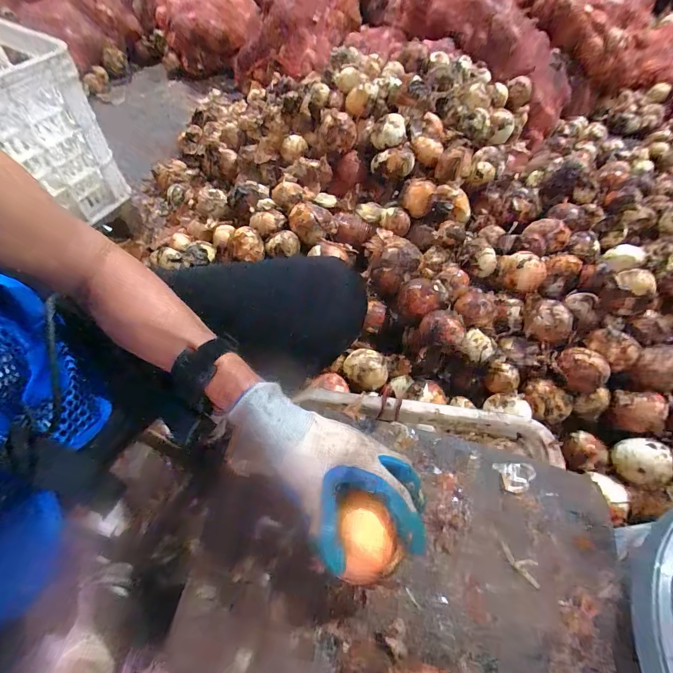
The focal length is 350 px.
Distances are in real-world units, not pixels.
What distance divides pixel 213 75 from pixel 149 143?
42.4 cm

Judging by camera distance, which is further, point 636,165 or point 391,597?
point 636,165

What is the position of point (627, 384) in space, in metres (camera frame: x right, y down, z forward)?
(0.564, 0.093, 0.668)

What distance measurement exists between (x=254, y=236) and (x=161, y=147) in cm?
81.2

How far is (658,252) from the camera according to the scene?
28.93 inches

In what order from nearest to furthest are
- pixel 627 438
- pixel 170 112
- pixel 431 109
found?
pixel 627 438
pixel 431 109
pixel 170 112

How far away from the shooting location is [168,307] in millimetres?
325

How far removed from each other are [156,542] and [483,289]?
31.16 inches

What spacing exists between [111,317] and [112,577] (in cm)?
43.3

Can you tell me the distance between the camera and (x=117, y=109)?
4.401ft

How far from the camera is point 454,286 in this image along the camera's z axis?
2.367 ft

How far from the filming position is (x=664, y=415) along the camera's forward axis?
615 millimetres

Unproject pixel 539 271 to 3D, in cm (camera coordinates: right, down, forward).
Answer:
(41.8, -13.4, 71.0)

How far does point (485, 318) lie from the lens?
69.3 cm

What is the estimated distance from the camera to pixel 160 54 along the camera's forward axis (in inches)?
58.01

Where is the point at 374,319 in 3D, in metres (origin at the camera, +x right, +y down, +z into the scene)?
(0.081, -0.037, 0.749)

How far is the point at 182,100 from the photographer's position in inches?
56.56

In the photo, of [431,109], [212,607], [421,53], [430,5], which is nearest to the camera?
[212,607]

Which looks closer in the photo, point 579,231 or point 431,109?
point 579,231

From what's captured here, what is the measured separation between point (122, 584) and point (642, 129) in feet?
7.271

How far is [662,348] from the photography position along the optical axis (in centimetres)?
63.5

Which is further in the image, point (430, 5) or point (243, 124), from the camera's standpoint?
point (430, 5)

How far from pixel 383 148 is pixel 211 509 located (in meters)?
0.904
